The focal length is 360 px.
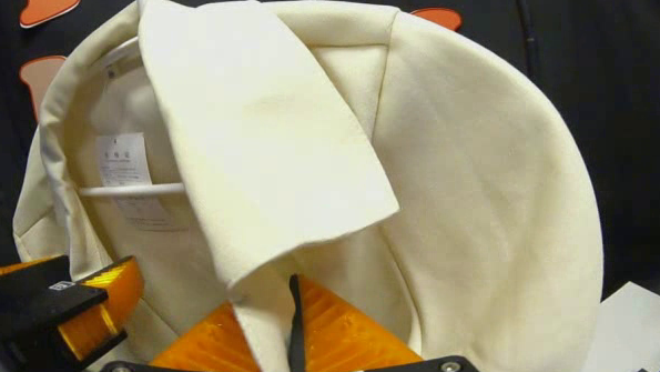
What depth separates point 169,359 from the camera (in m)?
0.09

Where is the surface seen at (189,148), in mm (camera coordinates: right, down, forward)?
(-49, -14, 116)

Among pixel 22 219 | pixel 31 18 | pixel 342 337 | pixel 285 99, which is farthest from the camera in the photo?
pixel 31 18

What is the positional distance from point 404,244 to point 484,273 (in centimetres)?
4.7

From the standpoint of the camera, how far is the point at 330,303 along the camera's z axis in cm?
13.1

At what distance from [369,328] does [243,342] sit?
0.04 m

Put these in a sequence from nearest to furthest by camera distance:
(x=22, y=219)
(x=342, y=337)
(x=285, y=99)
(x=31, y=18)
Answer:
(x=342, y=337) → (x=285, y=99) → (x=22, y=219) → (x=31, y=18)

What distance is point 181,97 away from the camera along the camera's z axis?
122mm

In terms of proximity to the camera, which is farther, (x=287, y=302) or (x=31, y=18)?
(x=31, y=18)

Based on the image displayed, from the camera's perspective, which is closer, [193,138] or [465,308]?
[193,138]

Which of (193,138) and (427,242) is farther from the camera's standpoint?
(427,242)

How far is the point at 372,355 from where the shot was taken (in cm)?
9.7

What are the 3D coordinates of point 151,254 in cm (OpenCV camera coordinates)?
(-11.5, 5.7, 21.2)

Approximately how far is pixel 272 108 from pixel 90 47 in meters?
0.14

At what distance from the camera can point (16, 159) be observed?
1.946 feet

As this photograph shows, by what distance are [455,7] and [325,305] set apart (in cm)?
100.7

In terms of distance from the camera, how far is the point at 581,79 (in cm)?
100.1

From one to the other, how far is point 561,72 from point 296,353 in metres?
1.29

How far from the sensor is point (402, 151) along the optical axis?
0.536ft

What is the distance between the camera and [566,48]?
37.69 inches

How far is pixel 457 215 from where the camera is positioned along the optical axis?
16.8cm

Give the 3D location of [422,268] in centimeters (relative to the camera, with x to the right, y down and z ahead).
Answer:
(5.0, 5.1, 18.2)

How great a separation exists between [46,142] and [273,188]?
182mm
